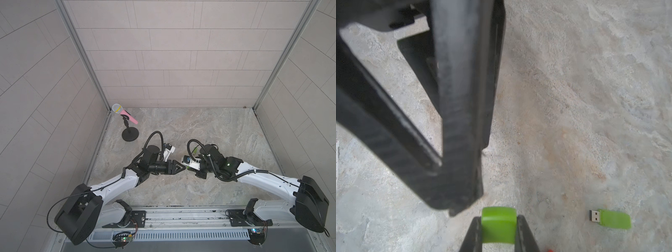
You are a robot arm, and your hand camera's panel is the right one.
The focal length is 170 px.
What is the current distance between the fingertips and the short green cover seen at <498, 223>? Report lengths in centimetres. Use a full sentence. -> From the end effector fingertips to the short green cover seen at <498, 223> it is 1.5 cm.
